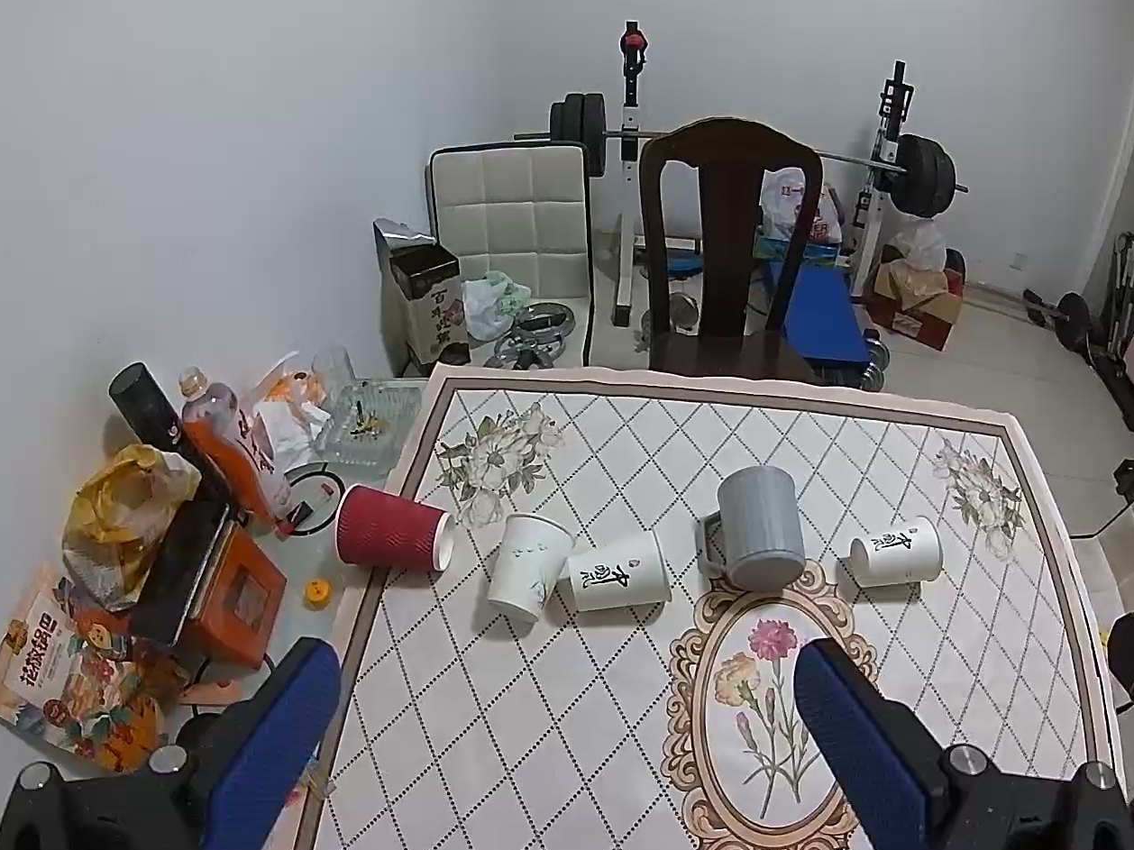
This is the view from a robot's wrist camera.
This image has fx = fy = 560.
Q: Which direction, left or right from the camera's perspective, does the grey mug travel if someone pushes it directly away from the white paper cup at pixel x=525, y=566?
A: Right
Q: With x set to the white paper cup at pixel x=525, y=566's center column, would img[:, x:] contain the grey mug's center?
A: Yes
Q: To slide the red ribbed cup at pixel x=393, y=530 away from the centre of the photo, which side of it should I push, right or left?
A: Right
